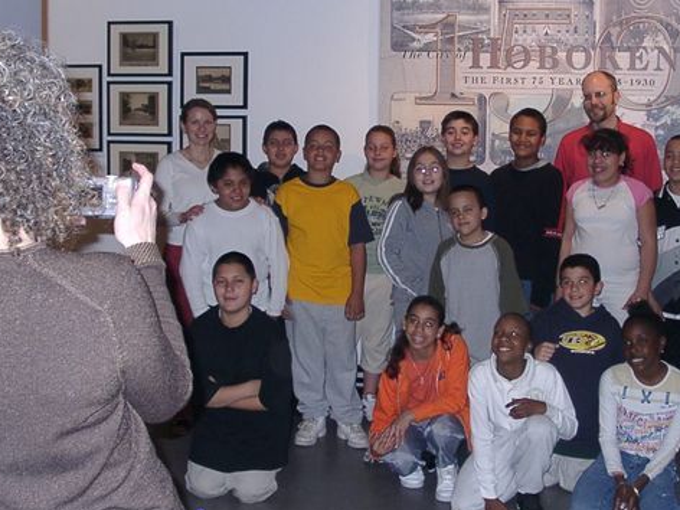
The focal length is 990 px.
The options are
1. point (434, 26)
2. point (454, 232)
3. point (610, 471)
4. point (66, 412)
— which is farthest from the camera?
point (434, 26)

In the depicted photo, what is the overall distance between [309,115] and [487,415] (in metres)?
2.36

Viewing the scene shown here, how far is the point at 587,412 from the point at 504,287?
2.08 feet

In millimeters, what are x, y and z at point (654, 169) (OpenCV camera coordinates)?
(1560, -425, 4846)

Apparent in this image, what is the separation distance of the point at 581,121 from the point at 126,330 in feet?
14.3

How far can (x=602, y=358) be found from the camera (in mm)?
4033

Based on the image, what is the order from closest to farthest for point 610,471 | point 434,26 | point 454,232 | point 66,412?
point 66,412, point 610,471, point 454,232, point 434,26

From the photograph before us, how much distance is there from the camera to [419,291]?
14.9 ft

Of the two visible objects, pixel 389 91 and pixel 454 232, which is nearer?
pixel 454 232

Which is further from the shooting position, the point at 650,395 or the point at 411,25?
the point at 411,25

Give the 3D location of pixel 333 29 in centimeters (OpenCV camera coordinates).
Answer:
(-3, -124, 544)

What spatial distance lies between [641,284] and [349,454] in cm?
153

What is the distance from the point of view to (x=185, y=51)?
561 centimetres

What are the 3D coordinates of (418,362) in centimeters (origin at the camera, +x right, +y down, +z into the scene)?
(32, 44, 409)

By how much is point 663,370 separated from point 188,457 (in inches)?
80.1

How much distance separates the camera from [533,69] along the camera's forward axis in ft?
17.2

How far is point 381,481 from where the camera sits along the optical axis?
4.16 metres

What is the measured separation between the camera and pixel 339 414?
473 cm

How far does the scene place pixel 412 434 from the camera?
4.03 metres

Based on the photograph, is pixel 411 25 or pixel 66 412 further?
pixel 411 25

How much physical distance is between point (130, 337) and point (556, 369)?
305 cm

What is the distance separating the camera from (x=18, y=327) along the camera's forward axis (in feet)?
3.91

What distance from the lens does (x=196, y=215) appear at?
4566 millimetres
